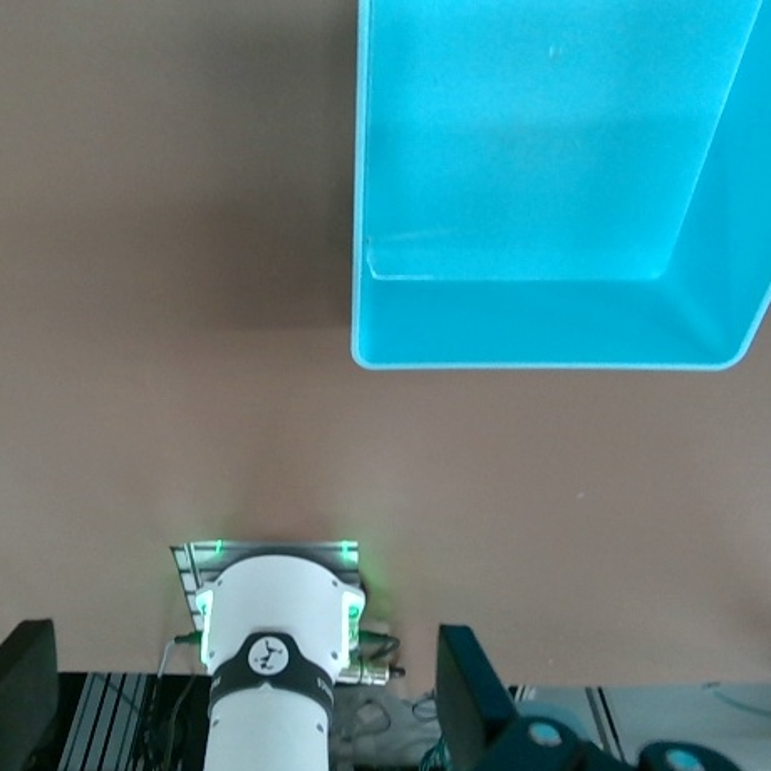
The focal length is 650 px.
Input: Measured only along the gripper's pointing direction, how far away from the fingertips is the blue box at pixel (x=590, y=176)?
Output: 28.6cm
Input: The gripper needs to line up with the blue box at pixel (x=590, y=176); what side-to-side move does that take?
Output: 21.0cm right
